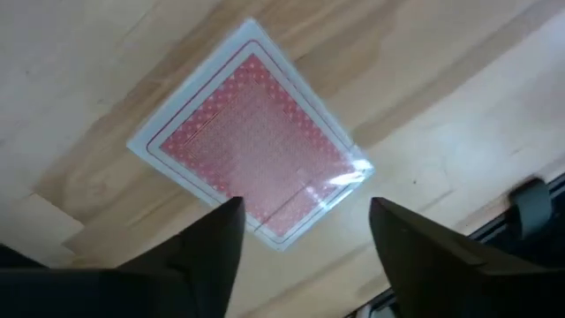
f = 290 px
Tell me the distance from the viewpoint to the pink-backed card @ (x=252, y=145). Reply in plain English.
Approximately 14.4 centimeters.
Should the arm shift up or down, in the image from its camera, to be aimed at the pink-backed card @ (x=252, y=145)? Reply in plain English.
I'd say up.
Which way should I jog the tool to line it up with the pink-backed card @ (x=252, y=145), left or right? Reply in plain English.
From what I can see, left.
